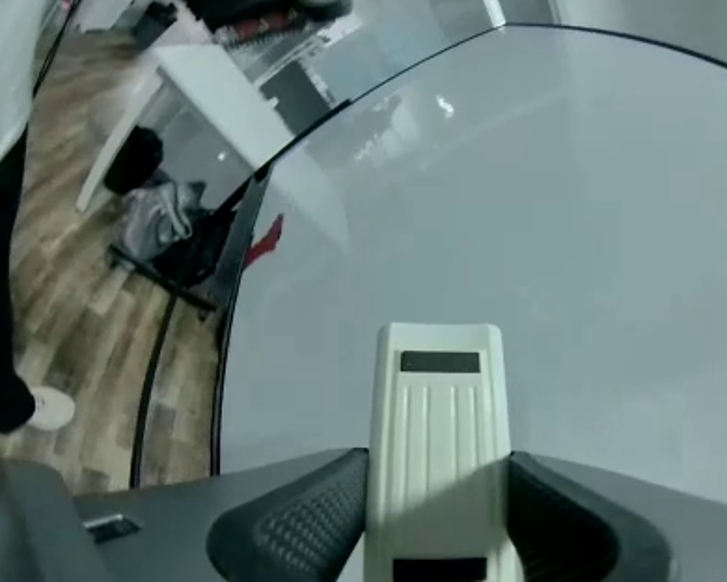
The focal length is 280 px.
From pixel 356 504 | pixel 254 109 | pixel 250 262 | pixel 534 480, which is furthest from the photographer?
pixel 254 109

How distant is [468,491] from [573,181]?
0.262m

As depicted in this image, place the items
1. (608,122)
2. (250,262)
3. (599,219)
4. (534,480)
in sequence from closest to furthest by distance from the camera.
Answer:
(534,480) → (599,219) → (608,122) → (250,262)

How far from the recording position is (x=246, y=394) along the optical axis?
0.332 m

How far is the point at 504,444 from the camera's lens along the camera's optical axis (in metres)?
0.088

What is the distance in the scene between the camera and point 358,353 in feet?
0.826

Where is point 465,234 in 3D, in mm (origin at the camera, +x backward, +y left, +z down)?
(-249, -92, -55)

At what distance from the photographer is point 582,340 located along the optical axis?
0.447 feet

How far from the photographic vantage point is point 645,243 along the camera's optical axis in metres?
0.134

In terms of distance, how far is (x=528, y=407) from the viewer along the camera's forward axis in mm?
138

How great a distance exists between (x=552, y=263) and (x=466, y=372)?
132mm

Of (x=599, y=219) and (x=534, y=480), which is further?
(x=599, y=219)

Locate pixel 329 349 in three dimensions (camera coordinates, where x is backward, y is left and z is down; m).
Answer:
(-0.280, 0.035, 0.057)

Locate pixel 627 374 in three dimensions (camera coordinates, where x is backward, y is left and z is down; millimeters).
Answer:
(-109, -146, 46)

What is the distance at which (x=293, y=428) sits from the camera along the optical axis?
0.256 m

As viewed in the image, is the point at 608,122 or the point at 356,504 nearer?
the point at 356,504

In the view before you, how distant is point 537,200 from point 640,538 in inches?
10.04

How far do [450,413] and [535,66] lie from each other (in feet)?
1.969

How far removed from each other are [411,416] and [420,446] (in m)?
0.012

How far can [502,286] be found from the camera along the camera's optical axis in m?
0.194

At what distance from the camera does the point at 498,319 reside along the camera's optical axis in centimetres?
18.2

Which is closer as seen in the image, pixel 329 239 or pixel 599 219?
pixel 599 219

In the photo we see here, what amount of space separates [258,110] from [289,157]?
58.2 centimetres
